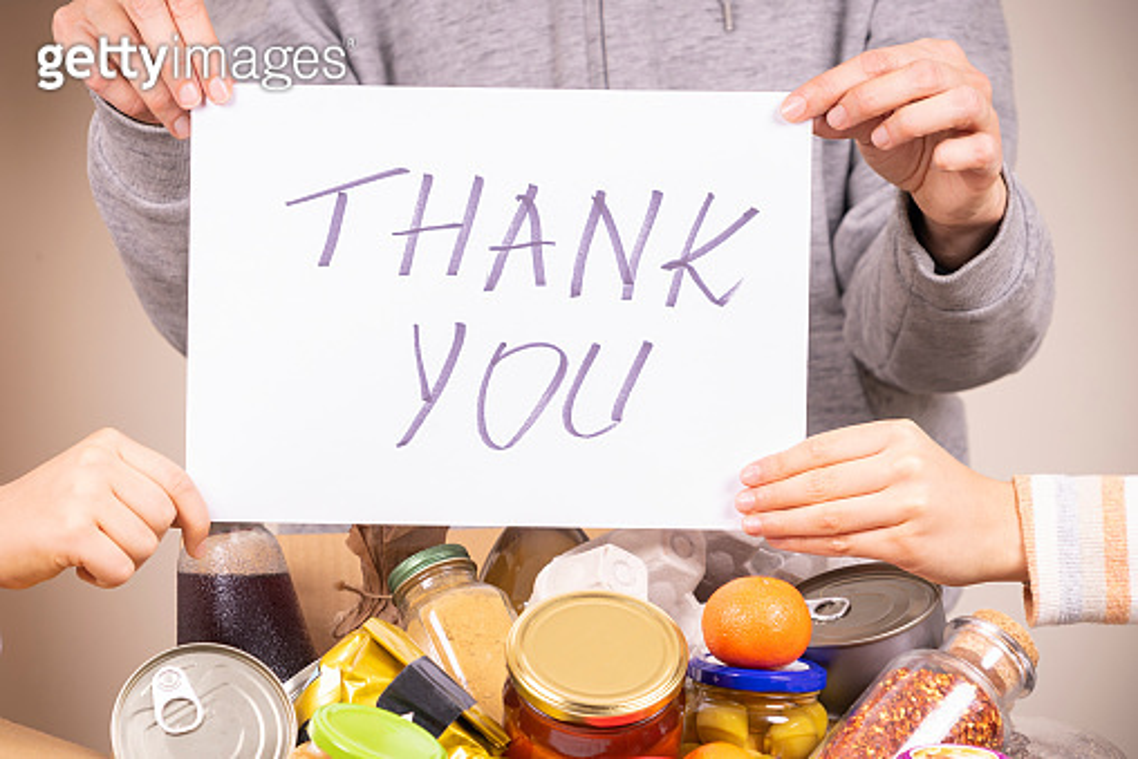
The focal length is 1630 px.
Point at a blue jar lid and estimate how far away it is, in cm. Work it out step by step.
Position in the image: (758, 677)
Edges: (688, 670), (825, 681)
Apparent size = sqrt((825 - 688)**2 + (681 - 670)**2) = 137 px
True size ~ 6.2 cm
Distance = focal length * true size / apparent size = 1630 * 6.2 / 137 = 73.8 cm
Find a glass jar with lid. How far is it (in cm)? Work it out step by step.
Position in the image: (455, 619)
Edges: (417, 554), (500, 719)
Apparent size = sqrt((500 - 417)**2 + (719 - 554)**2) = 185 px
True size ~ 9.1 cm
Distance = focal length * true size / apparent size = 1630 * 9.1 / 185 = 80.2 cm
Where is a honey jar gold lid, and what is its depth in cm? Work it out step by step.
Position in the image: (597, 659)
Edges: (507, 652), (686, 663)
Apparent size = sqrt((686 - 507)**2 + (663 - 652)**2) = 179 px
True size ~ 8.1 cm
Distance = focal length * true size / apparent size = 1630 * 8.1 / 179 = 73.8 cm
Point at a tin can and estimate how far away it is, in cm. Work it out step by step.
Position in the image: (868, 625)
Edges: (821, 695), (921, 578)
Apparent size = sqrt((921 - 821)**2 + (695 - 578)**2) = 154 px
True size ~ 7.6 cm
Distance = focal length * true size / apparent size = 1630 * 7.6 / 154 = 80.4 cm
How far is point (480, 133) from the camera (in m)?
0.863
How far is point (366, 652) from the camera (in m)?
0.757
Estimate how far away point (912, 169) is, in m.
0.925
